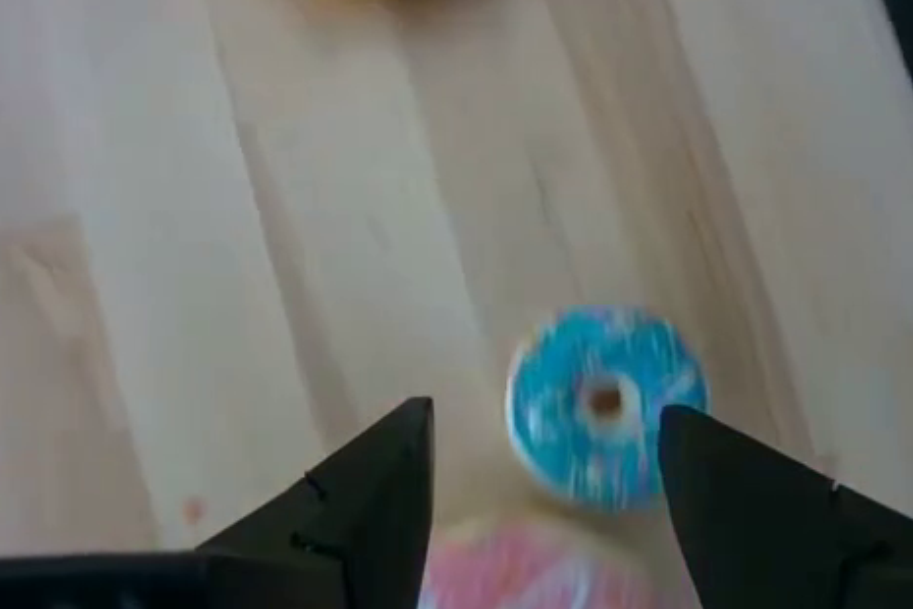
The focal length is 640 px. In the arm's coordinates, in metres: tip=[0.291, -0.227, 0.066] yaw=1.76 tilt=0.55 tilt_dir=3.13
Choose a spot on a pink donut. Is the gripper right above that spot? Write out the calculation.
Pink donut: pixel (556, 592)
Where the gripper would land: (516, 434)
Error right in the picture ~ 0.010 m
Error up in the picture ~ -0.038 m
Picture right, in the arm's axes = (cos(yaw), sin(yaw)) = (cos(1.76), sin(1.76)) = (-0.188, 0.982)
Picture up, in the arm's axes = (-sin(yaw), cos(yaw)) = (-0.982, -0.188)
Move = error right * picture right + error up * picture up = 0.010 * (-0.188, 0.982) + (-0.038) * (-0.982, -0.188) = (0.035, 0.017) m
Goal = tip + move = (0.291, -0.227) + (0.035, 0.017) = (0.326, -0.210) m
Length of the move = sqrt(0.035**2 + 0.017**2) = 0.039 m
Lined up (within 0.02 m)? 0.039 >= 0.02, so no
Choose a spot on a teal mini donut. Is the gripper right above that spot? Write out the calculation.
Teal mini donut: pixel (607, 405)
Where the gripper would land: (516, 434)
Error right in the picture ~ 0.023 m
Error up in the picture ~ 0.007 m
Picture right, in the arm's axes = (cos(yaw), sin(yaw)) = (cos(1.76), sin(1.76)) = (-0.188, 0.982)
Picture up, in the arm's axes = (-sin(yaw), cos(yaw)) = (-0.982, -0.188)
Move = error right * picture right + error up * picture up = 0.023 * (-0.188, 0.982) + 0.007 * (-0.982, -0.188) = (-0.011, 0.021) m
Goal = tip + move = (0.291, -0.227) + (-0.011, 0.021) = (0.280, -0.206) m
Length of the move = sqrt((-0.011)**2 + 0.021**2) = 0.024 m
Lined up (within 0.02 m)? 0.024 >= 0.02, so no
